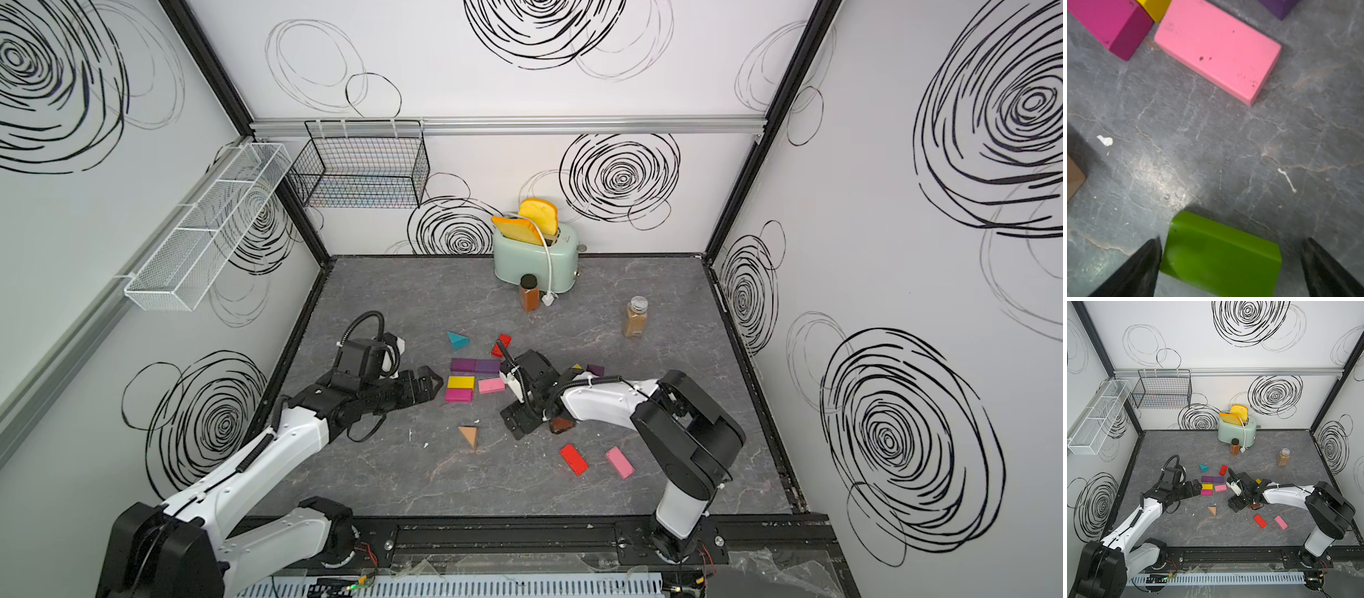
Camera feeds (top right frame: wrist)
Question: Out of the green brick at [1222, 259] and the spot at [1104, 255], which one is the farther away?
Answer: the spot at [1104, 255]

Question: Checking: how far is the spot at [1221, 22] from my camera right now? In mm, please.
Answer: 85 mm

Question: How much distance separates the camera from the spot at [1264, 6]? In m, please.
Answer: 0.094 m

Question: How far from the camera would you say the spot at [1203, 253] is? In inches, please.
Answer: 3.5 in

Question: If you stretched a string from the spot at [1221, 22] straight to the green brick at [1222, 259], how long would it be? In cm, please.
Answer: 11.1 cm

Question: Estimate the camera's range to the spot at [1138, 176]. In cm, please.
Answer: 11.4 cm

